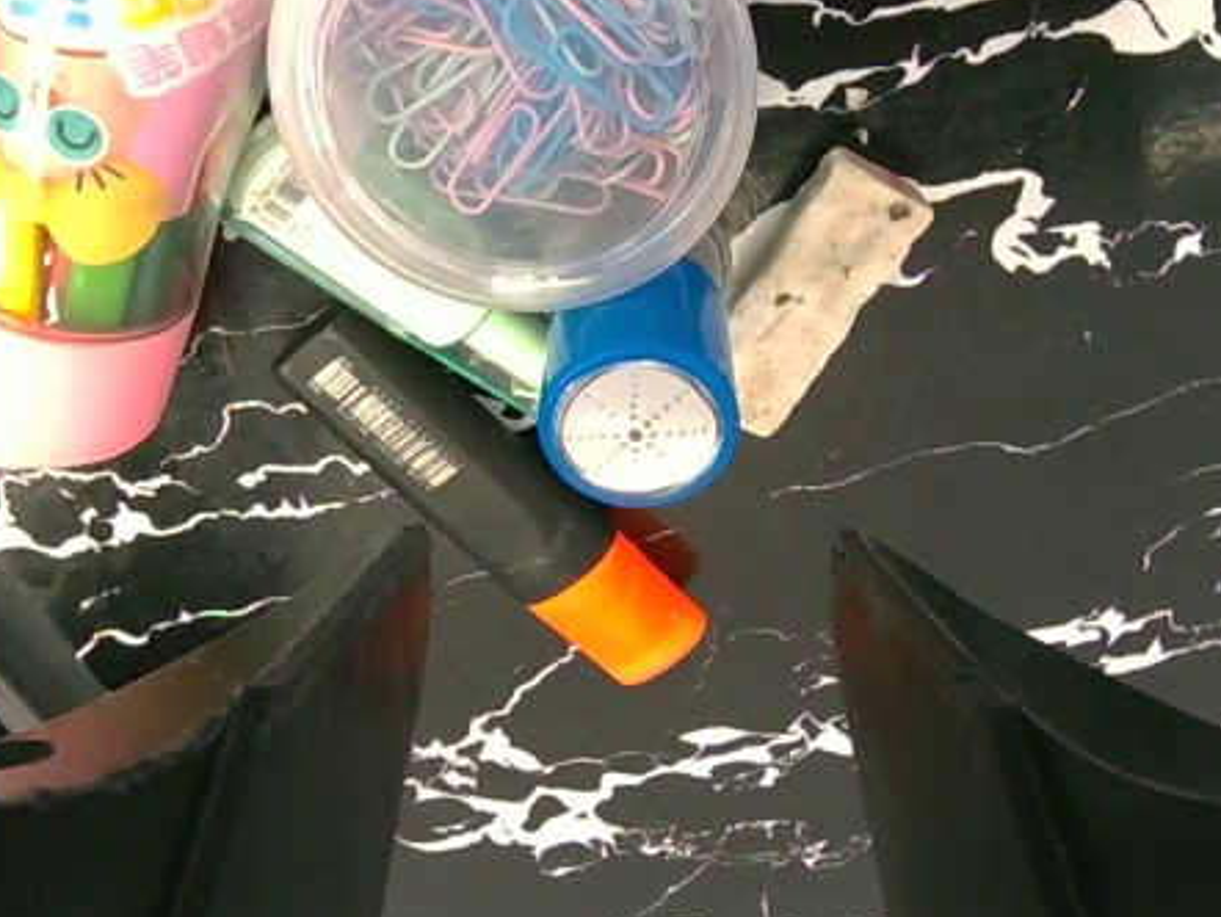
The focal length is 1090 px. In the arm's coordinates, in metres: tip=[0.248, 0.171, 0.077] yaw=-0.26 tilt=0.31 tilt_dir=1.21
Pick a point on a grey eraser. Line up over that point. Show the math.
Grey eraser: pixel (824, 291)
Going straight down, the gripper lands at: (621, 522)
Gap right in the image ~ 0.036 m
Gap up in the image ~ 0.011 m
Image right, in the arm's axes = (cos(yaw), sin(yaw)) = (cos(-0.26), sin(-0.26)) = (0.966, -0.257)
Image up, in the arm's axes = (-sin(yaw), cos(yaw)) = (0.257, 0.966)
Move = gap right * image right + gap up * image up = 0.036 * (0.966, -0.257) + 0.011 * (0.257, 0.966) = (0.038, 0.001) m
Goal = tip + move = (0.248, 0.171) + (0.038, 0.001) = (0.286, 0.172) m
Distance to move = sqrt(0.038**2 + 0.001**2) = 0.038 m
Lined up before the move (within 0.02 m)? 0.038 >= 0.02, so no
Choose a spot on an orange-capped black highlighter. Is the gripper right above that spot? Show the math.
Orange-capped black highlighter: pixel (501, 509)
Going straight down, the gripper lands at: (621, 522)
Gap right in the image ~ -0.024 m
Gap up in the image ~ -0.035 m
Image right, in the arm's axes = (cos(yaw), sin(yaw)) = (cos(-0.26), sin(-0.26)) = (0.966, -0.257)
Image up, in the arm's axes = (-sin(yaw), cos(yaw)) = (0.257, 0.966)
Move = gap right * image right + gap up * image up = -0.024 * (0.966, -0.257) + (-0.035) * (0.257, 0.966) = (-0.032, -0.028) m
Goal = tip + move = (0.248, 0.171) + (-0.032, -0.028) = (0.216, 0.143) m
Distance to move = sqrt((-0.032)**2 + (-0.028)**2) = 0.043 m
Lined up (within 0.02 m)? 0.043 >= 0.02, so no
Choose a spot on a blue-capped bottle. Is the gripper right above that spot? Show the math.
Blue-capped bottle: pixel (639, 415)
Going straight down, the gripper lands at: (621, 522)
Gap right in the image ~ 0.002 m
Gap up in the image ~ 0.018 m
Image right, in the arm's axes = (cos(yaw), sin(yaw)) = (cos(-0.26), sin(-0.26)) = (0.966, -0.257)
Image up, in the arm's axes = (-sin(yaw), cos(yaw)) = (0.257, 0.966)
Move = gap right * image right + gap up * image up = 0.002 * (0.966, -0.257) + 0.018 * (0.257, 0.966) = (0.007, 0.017) m
Goal = tip + move = (0.248, 0.171) + (0.007, 0.017) = (0.255, 0.188) m
Distance to move = sqrt(0.007**2 + 0.017**2) = 0.018 m
Lined up (within 0.02 m)? 0.018 < 0.02, so yes
